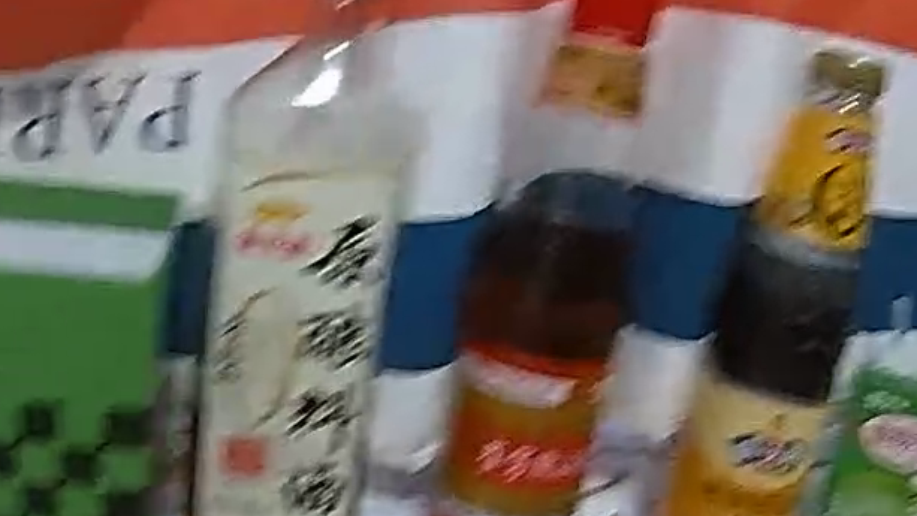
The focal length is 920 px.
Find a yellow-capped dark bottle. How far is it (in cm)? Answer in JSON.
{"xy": [772, 352], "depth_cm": 37.1}
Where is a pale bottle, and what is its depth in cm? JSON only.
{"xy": [293, 319], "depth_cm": 30.2}
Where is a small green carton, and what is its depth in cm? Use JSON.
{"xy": [902, 453], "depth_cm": 42.7}
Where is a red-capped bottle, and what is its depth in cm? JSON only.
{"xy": [540, 352], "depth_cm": 34.3}
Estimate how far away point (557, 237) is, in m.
0.338
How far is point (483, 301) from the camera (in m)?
0.347
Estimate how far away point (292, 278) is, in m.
0.297
